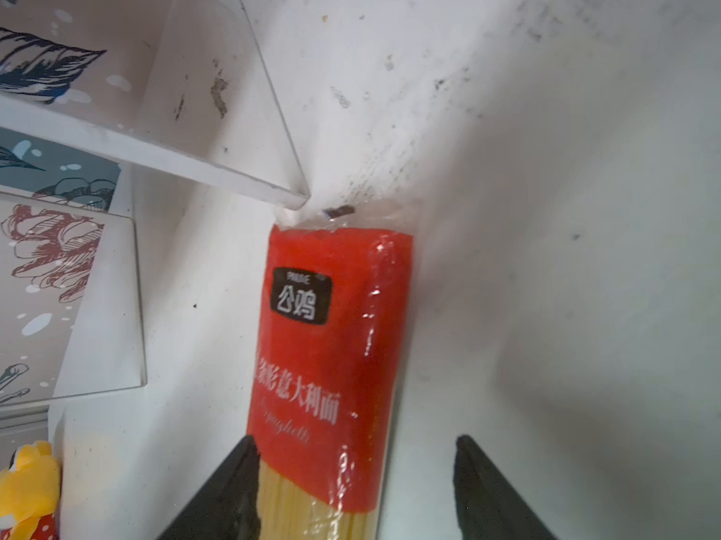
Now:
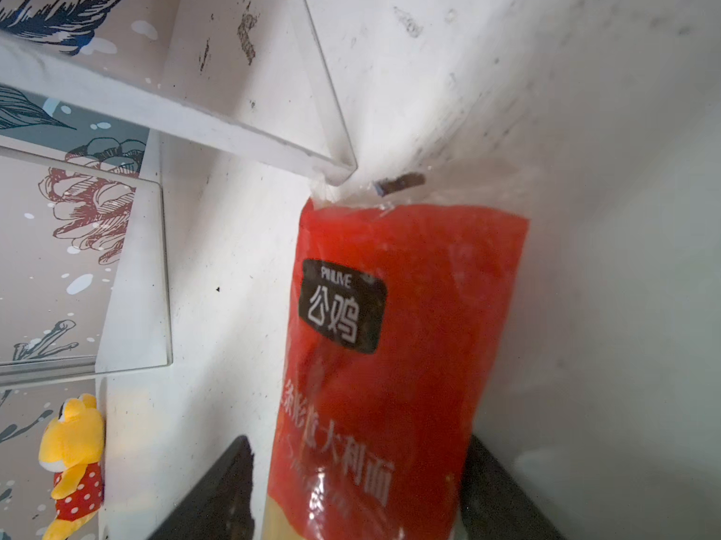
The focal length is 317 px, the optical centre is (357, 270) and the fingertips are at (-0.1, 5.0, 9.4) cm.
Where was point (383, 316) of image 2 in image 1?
[330, 300]
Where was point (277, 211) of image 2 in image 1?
[249, 234]
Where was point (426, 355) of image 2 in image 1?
[359, 322]
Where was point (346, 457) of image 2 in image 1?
[308, 399]
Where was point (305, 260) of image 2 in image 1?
[274, 268]
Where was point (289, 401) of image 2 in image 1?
[263, 373]
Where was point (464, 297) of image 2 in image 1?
[381, 286]
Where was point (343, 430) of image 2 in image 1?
[306, 381]
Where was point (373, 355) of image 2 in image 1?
[325, 325]
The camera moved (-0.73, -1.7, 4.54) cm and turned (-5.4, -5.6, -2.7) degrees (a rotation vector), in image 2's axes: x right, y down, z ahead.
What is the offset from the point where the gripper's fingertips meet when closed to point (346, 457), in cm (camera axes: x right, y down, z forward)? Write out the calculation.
Same point in image 1: (308, 399)
Lens distortion: small
Corrected for the turn = (308, 399) rotated by (5.4, 5.6, 2.7) degrees = (335, 363)
Shift in y = 363 − 457 = -94 px
Pixels from centre = 363 − 270 = 93 px
Depth = (focal length × move down − pixels from centre × move ahead) ÷ shift = (317 × (-1.7) − 93 × 4.54) ÷ (-94) = (-538.9 − 422.22) ÷ (-94) = -961.12 ÷ (-94) = 10.2 cm
Right of the camera ≈ -0.4 cm
Down from the camera ≈ 5.6 cm
From the fingertips = (right, down, depth) − fingertips = (-0.4, 5.6, 10.2) − (-0.1, 5.0, 9.4) = (-0.3, 0.6, 0.8) cm
Between the fingers? yes
